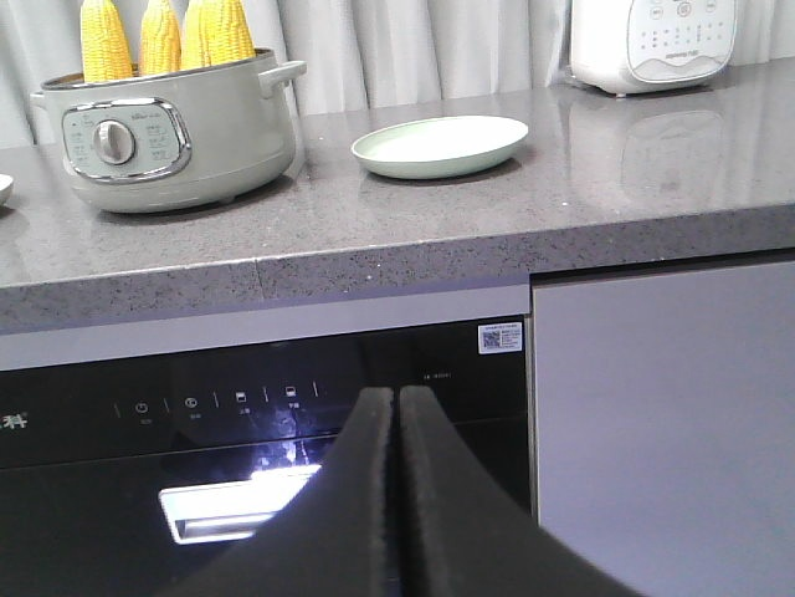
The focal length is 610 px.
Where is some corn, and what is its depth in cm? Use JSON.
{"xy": [103, 40], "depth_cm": 67.2}
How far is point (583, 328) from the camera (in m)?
0.544
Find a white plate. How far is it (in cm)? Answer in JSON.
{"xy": [454, 146], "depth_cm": 73.3}
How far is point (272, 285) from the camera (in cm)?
51.1
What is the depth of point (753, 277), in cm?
51.9
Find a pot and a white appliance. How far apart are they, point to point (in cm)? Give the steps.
Pot: pixel (200, 136), depth ≈ 58.4 cm
White appliance: pixel (634, 46), depth ≈ 83.4 cm
Gap in the image plane ≈ 53.6 cm
Depth gap = 83.4 - 58.4 = 25.0 cm
Total distance = sqrt(gap in the image plane^2 + depth gap^2) = sqrt(53.6^2 + 25.0^2) = 59.1 cm
